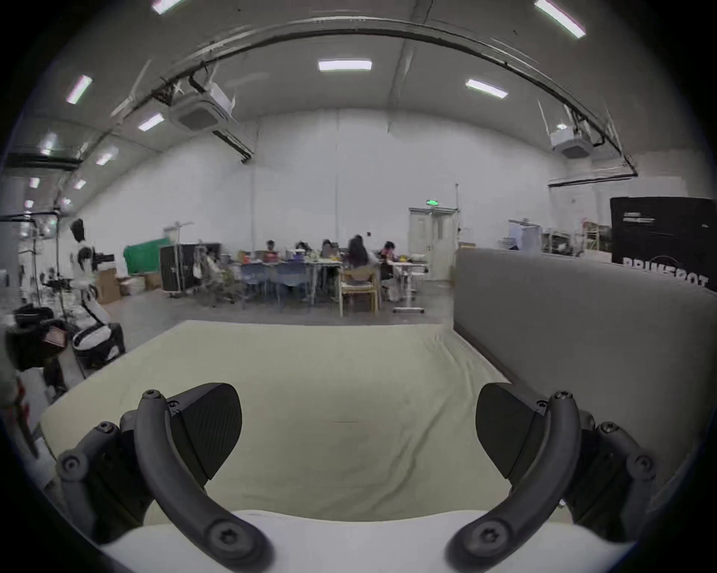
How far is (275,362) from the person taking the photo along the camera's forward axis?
34.76 inches

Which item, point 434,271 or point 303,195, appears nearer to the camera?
point 303,195

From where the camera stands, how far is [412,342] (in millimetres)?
1110

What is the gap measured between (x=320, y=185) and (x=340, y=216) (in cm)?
110.0

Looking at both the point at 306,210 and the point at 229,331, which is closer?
the point at 229,331

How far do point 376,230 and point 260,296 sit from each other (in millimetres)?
3619

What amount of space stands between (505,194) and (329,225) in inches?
240.51

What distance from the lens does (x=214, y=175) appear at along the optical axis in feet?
17.521

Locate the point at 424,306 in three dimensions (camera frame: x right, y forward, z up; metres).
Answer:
(1.189, 3.685, -0.344)

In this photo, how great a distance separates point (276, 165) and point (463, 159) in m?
5.874

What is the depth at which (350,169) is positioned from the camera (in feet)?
18.210

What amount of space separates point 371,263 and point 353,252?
28.9 cm

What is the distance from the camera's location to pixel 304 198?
18.618 ft

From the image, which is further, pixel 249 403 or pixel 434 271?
pixel 434 271

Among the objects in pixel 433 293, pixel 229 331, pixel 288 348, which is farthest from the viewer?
pixel 433 293

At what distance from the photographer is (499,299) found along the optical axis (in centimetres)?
80.3

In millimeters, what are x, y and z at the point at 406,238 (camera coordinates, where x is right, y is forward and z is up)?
(1391, 6011, 1401)

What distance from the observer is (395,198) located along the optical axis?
5.768 metres

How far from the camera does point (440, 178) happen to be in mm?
5672

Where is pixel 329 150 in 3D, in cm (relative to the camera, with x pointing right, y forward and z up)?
(-85.1, 540.4, 403.2)

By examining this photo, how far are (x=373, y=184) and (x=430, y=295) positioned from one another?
138.72 inches

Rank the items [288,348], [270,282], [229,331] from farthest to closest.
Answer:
[270,282] > [229,331] > [288,348]

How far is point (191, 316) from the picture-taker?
283.3cm
